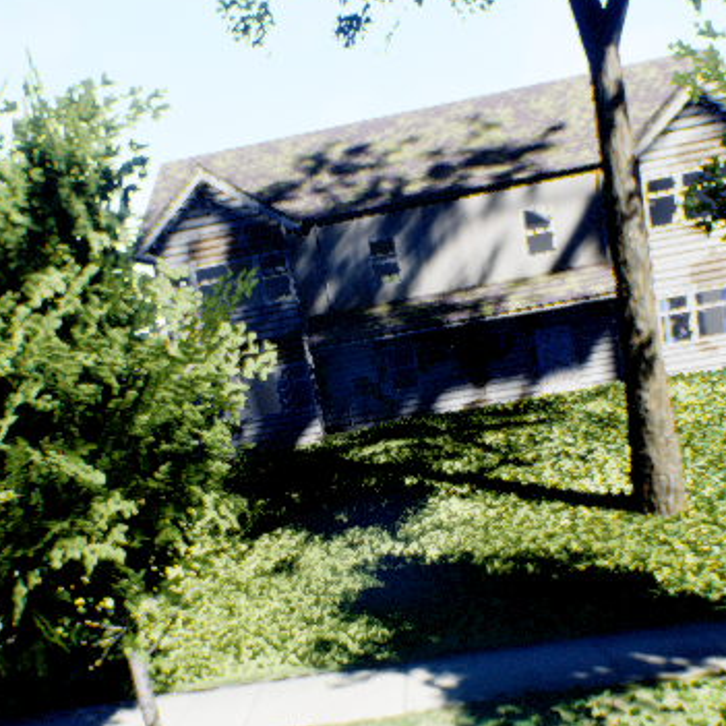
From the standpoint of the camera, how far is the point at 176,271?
5463mm

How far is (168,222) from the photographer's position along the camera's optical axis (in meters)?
21.1

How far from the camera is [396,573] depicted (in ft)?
33.5

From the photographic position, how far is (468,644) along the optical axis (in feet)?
25.6

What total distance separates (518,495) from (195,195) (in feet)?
47.1

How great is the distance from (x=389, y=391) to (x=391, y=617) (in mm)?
13736

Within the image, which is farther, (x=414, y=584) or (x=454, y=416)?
(x=454, y=416)

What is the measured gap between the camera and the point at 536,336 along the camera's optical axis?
22.0 meters

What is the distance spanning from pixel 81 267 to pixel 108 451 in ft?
4.59

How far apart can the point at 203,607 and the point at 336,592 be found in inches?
87.6

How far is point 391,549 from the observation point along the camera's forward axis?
36.5 feet

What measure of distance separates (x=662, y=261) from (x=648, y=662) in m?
16.4

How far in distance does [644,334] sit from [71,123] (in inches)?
350

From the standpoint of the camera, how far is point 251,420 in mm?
21477

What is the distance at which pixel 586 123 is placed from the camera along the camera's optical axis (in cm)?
2373

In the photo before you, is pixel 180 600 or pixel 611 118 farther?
pixel 611 118

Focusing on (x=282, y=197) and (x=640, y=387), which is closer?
(x=640, y=387)

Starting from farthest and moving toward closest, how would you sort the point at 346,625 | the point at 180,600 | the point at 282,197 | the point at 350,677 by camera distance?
the point at 282,197
the point at 346,625
the point at 350,677
the point at 180,600

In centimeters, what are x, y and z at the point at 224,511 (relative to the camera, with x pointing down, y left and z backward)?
(158, 145, -680)

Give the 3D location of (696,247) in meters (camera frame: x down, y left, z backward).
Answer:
(-3.37, -10.05, -20.48)

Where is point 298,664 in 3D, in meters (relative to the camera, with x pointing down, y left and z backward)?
(3.84, 0.81, -7.98)

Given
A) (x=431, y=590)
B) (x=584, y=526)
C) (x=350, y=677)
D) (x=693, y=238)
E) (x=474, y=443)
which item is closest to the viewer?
(x=350, y=677)

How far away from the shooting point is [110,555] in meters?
4.44
